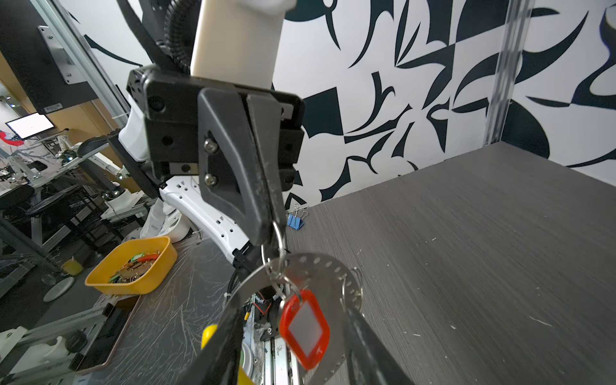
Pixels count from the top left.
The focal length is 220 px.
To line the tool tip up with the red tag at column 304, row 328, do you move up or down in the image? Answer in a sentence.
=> From the wrist cam's viewpoint, getting the tool on the red tag at column 304, row 328 means going down.
